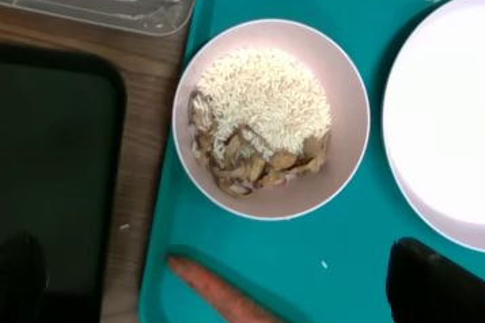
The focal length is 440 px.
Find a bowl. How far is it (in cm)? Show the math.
Location: (291, 200)
Endpoints: (271, 19), (271, 219)
Size in pixels = 219 − 19 = 200 px
Physical size ≈ 12.1 cm
Distance = focal length × physical size ÷ size in pixels = 440 × 12.1 ÷ 200 = 26.6 cm
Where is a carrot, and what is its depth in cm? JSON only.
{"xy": [254, 322], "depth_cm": 28.6}
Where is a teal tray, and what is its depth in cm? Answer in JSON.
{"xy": [306, 262], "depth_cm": 31.2}
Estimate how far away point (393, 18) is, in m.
0.323
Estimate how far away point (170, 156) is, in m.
0.296
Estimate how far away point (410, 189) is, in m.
0.313
